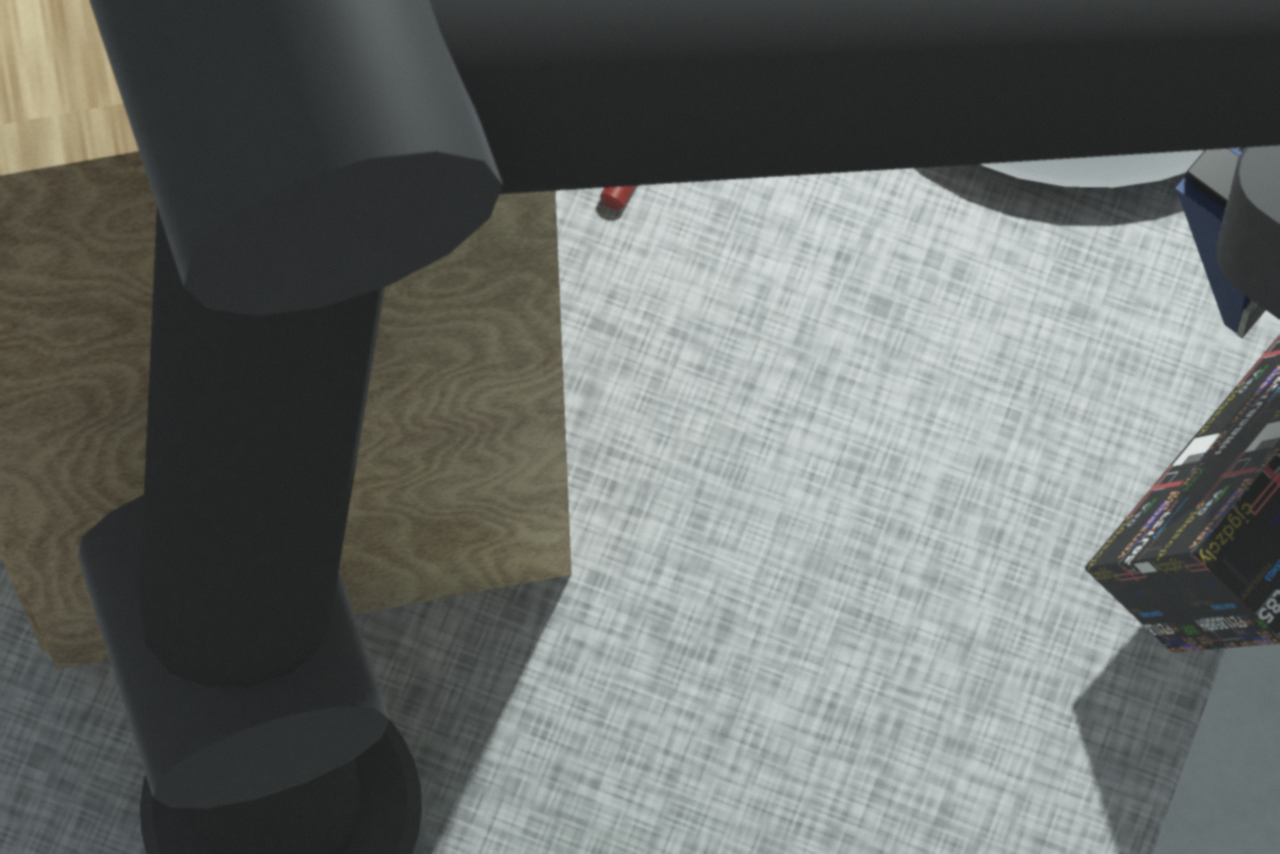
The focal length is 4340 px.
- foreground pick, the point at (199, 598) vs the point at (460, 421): point at (199, 598)
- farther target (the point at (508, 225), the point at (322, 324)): point at (508, 225)
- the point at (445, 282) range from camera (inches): 43.3
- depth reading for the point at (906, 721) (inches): 52.0
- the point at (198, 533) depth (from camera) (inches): 39.3
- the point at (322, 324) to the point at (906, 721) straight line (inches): 18.5
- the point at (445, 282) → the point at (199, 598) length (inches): 4.5
